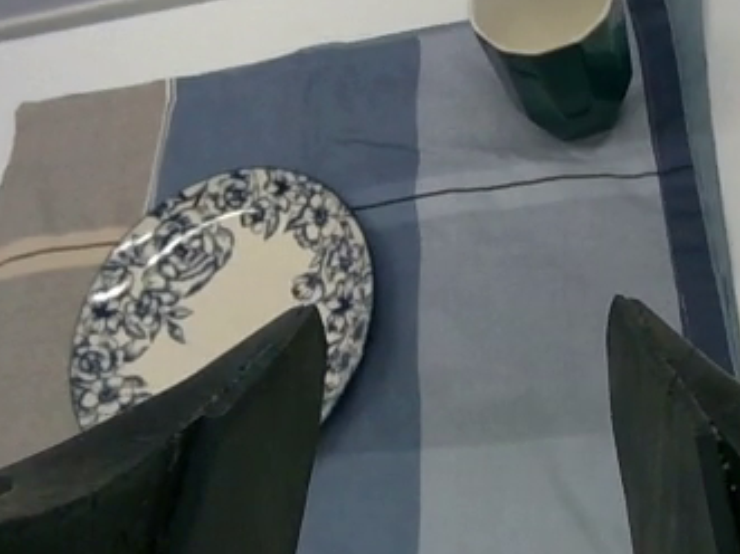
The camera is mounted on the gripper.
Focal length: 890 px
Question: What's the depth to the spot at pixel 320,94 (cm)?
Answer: The spot at pixel 320,94 sits about 62.9 centimetres away.

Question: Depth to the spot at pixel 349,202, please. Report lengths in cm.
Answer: Depth: 58.1 centimetres.

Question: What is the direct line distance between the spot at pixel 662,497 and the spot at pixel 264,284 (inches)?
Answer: Just about 19.4 inches.

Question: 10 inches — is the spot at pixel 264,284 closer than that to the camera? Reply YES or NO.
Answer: NO

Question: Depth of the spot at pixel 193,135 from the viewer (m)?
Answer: 0.667 metres.

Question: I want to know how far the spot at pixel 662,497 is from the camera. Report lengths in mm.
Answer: I'd estimate 104 millimetres.

